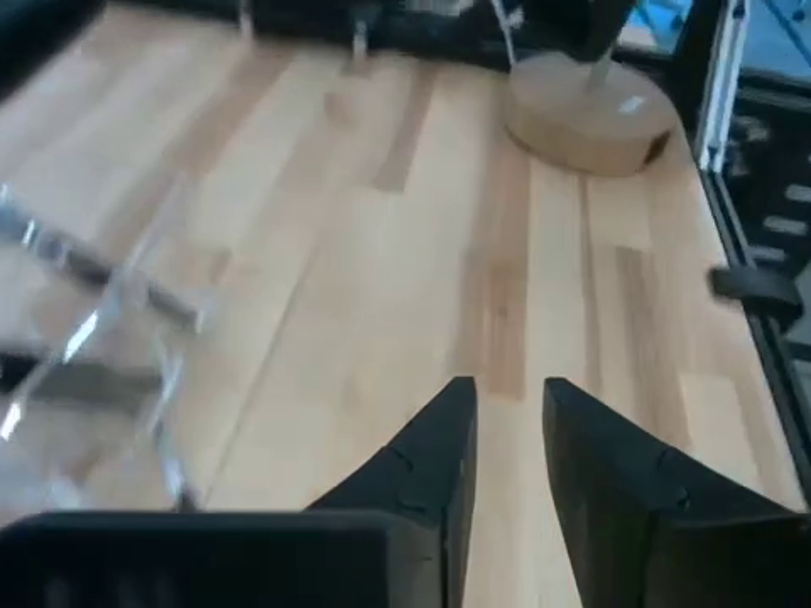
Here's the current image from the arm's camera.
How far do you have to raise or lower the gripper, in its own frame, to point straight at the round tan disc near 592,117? up: 5.1 centimetres
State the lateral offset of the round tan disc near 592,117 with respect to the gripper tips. right: 9.2 centimetres
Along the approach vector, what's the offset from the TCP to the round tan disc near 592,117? 36.6 centimetres
